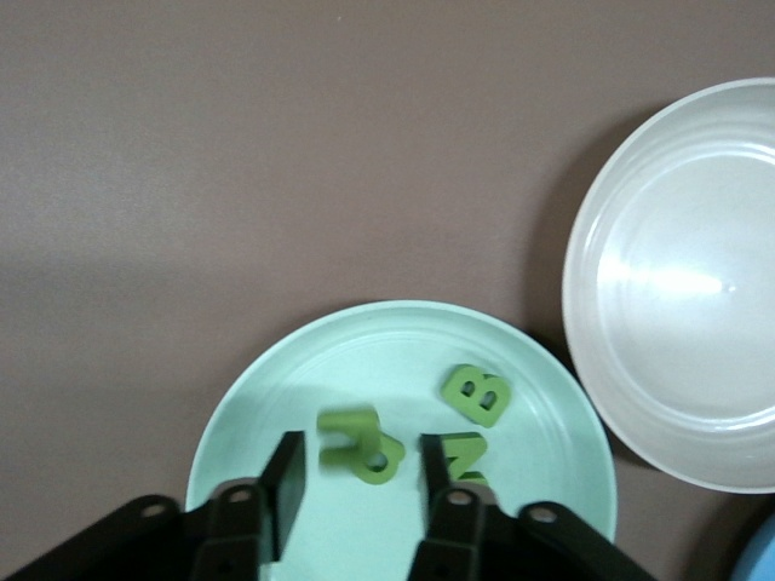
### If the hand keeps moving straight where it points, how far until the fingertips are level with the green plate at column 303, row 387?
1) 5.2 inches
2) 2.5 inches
2

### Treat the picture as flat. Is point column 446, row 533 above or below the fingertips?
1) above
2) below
2

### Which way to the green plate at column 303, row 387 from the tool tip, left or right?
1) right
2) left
2

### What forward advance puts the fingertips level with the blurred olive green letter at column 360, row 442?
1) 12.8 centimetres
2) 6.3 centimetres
2

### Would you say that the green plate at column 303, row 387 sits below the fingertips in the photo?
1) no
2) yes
1

